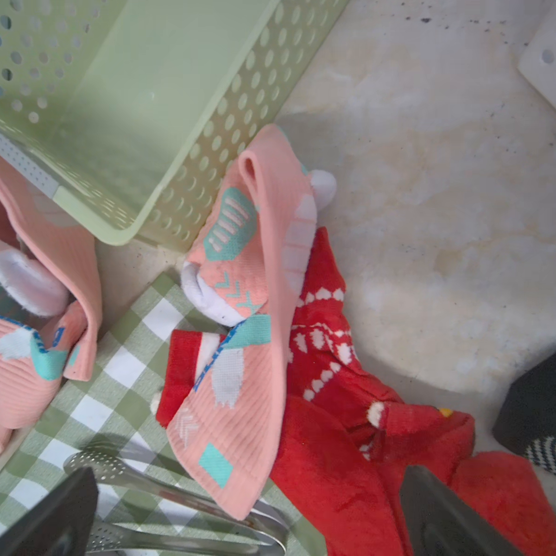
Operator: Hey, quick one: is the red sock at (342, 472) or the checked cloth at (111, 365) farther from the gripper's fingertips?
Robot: The checked cloth.
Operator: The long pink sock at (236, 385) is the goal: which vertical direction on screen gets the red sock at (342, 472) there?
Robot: Up.
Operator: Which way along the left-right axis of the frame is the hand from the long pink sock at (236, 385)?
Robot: Right.
